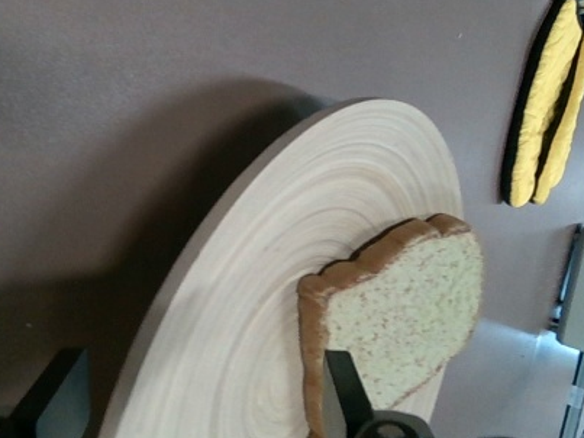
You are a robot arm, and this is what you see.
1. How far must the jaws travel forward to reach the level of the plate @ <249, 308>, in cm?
Approx. 9.2 cm.
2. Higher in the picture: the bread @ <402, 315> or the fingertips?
The bread @ <402, 315> is higher in the picture.
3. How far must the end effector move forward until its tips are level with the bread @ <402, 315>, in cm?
The bread @ <402, 315>: 15.9 cm.
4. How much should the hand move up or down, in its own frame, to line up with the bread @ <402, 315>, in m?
You'd move 0.029 m down.
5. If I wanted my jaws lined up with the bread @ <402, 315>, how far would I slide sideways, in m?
About 0.104 m right, I think.
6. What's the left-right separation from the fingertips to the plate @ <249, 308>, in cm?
My estimate is 1.5 cm right.
